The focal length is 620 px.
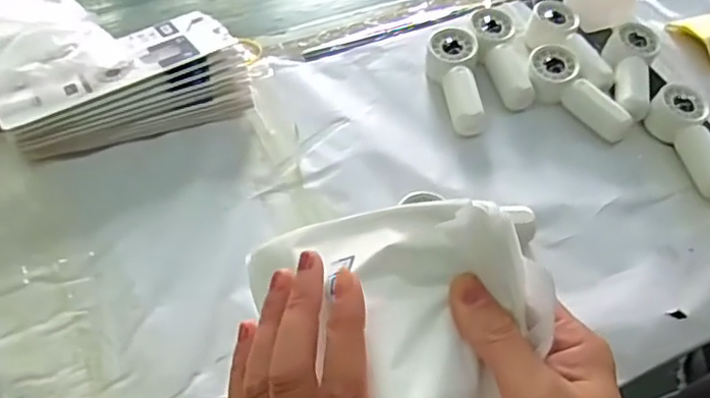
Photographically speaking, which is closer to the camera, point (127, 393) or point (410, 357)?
point (410, 357)

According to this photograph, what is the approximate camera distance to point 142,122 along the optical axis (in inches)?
21.31

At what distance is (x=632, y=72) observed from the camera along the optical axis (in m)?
0.58

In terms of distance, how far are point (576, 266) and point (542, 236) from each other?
0.114 ft

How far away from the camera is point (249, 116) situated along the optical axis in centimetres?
56.8

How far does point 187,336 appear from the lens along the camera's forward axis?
0.44 m

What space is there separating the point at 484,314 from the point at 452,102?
316 mm

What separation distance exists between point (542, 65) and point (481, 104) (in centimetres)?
7.4

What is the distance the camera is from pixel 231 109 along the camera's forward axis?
22.07 inches

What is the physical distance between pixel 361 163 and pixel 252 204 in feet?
0.32

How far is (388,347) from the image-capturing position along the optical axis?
0.916ft

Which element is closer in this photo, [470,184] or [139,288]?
[139,288]

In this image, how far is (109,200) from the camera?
0.51m

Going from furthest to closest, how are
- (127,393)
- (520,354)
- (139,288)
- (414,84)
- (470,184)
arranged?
(414,84), (470,184), (139,288), (127,393), (520,354)

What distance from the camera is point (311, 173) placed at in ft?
1.74

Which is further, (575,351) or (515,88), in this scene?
(515,88)

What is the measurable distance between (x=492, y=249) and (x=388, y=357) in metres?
0.07

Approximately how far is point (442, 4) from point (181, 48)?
0.949 feet

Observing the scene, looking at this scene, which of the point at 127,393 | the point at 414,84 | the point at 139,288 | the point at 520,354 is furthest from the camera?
the point at 414,84

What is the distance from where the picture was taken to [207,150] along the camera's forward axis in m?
0.55

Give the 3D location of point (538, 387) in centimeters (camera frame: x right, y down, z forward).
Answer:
(7.8, 8.0, 25.8)

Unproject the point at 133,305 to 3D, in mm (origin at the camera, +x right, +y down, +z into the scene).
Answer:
(-159, 77, 455)

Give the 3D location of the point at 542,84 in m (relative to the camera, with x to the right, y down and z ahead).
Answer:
(0.176, -0.107, 0.583)
